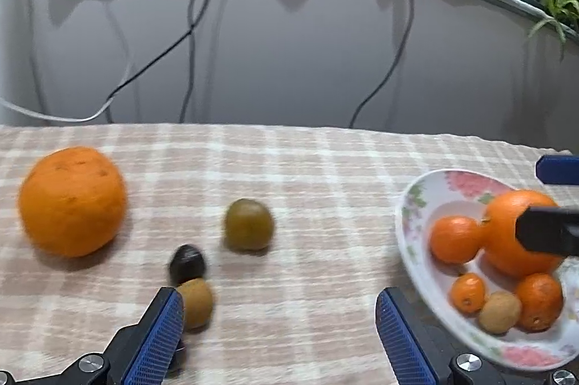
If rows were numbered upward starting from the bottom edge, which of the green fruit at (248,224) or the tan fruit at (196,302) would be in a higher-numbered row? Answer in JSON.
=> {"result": "the green fruit"}
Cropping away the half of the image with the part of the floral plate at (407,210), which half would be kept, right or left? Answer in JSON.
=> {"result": "left"}
